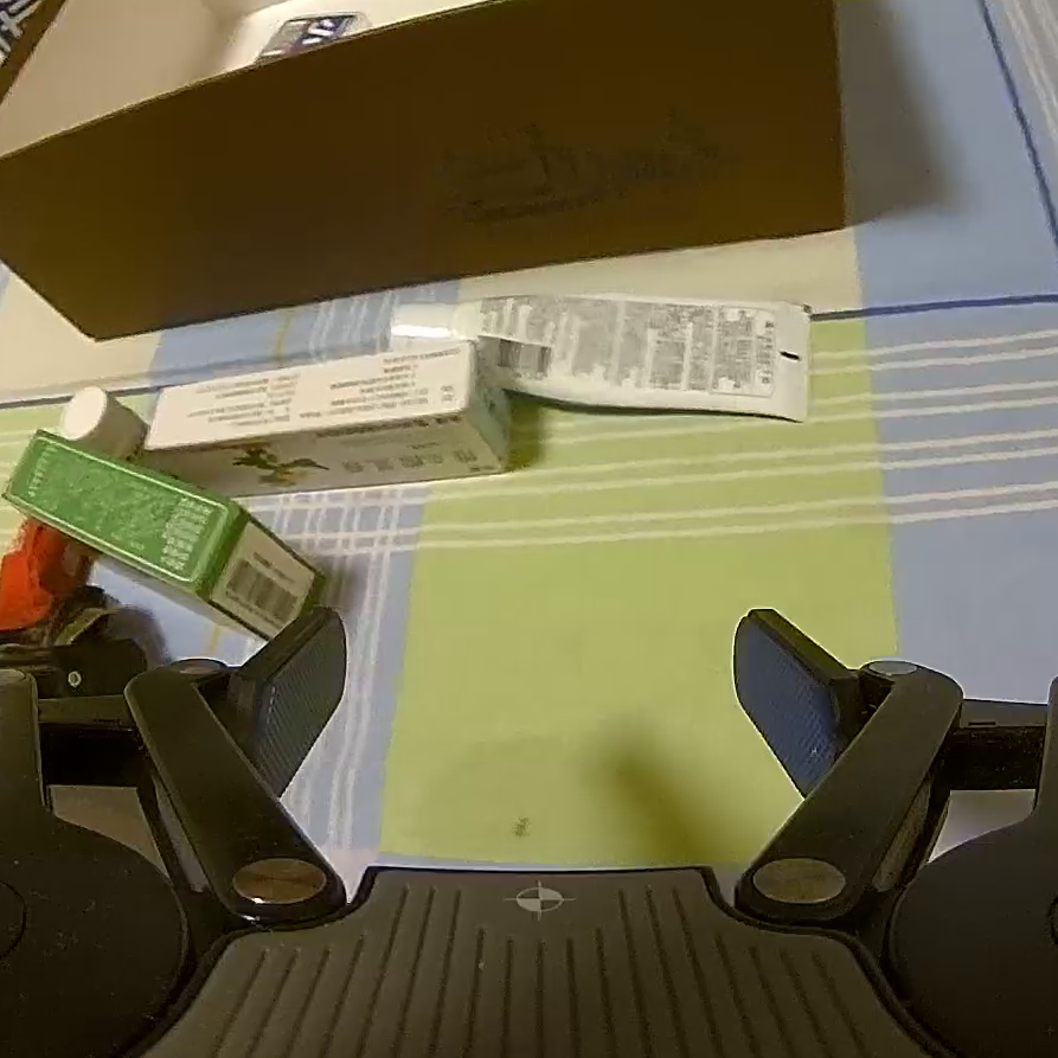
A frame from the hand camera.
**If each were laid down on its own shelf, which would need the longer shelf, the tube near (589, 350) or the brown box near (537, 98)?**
the brown box

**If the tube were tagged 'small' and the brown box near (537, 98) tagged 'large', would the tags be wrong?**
no

